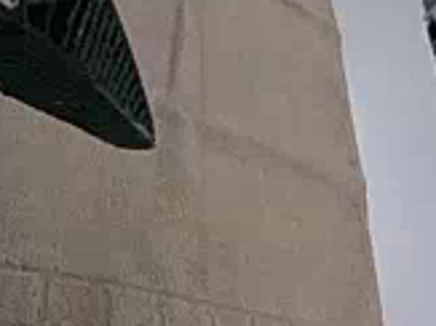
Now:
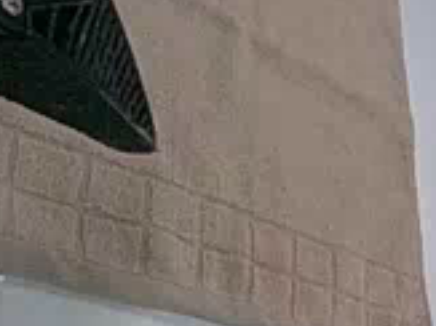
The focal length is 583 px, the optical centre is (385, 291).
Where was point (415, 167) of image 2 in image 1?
[371, 182]
